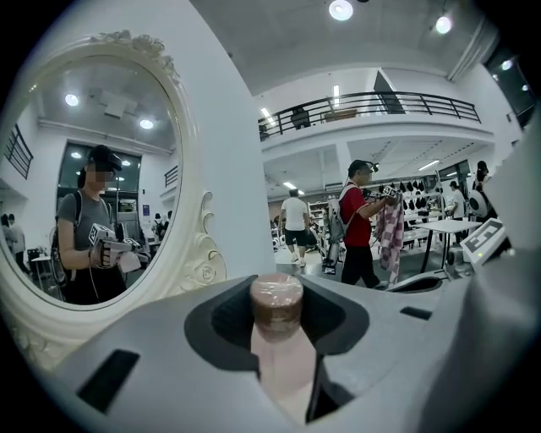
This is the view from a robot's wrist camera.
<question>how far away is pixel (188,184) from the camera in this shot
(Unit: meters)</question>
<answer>It's about 0.297m away.</answer>
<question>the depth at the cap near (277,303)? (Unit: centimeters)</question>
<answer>Estimated at 7.6cm.</answer>
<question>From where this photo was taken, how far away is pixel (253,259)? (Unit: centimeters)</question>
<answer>It's 57.4cm away.</answer>
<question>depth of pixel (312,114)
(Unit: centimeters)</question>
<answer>It's roughly 253.0cm from the lens.</answer>
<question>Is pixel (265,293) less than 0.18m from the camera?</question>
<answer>yes</answer>
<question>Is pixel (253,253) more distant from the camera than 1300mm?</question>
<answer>no</answer>
